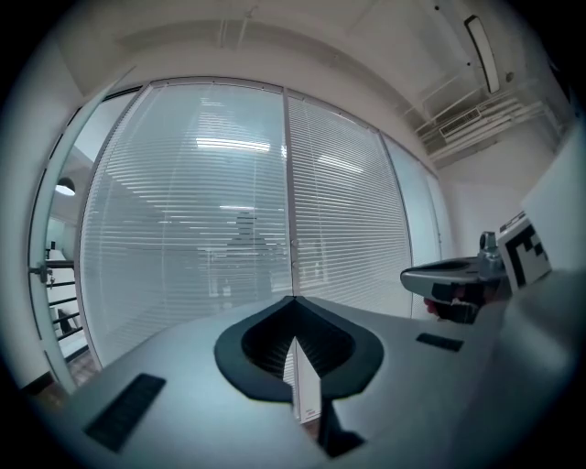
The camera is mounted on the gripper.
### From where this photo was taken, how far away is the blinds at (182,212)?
46.8 cm

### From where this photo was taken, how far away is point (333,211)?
72.2 cm

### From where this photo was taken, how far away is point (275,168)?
64.4 cm

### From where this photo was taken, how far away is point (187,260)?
45.2 cm

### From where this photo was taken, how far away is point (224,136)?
57.3 cm

